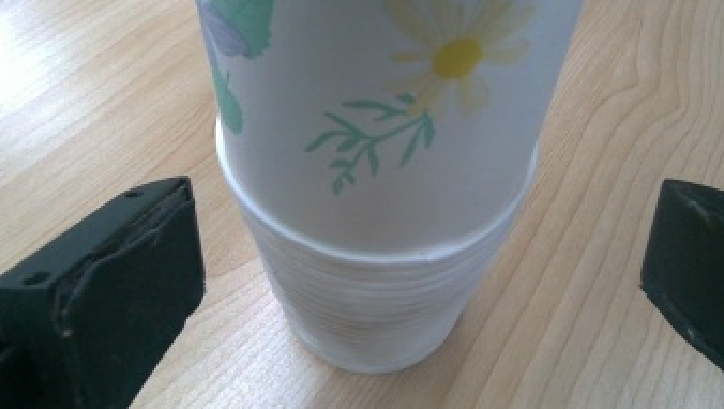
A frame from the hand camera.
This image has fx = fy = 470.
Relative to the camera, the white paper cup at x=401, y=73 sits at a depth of 2 in.
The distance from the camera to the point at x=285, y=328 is 7 in.
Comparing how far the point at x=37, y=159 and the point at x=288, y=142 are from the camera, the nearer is the point at x=288, y=142.
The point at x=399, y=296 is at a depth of 4 in.
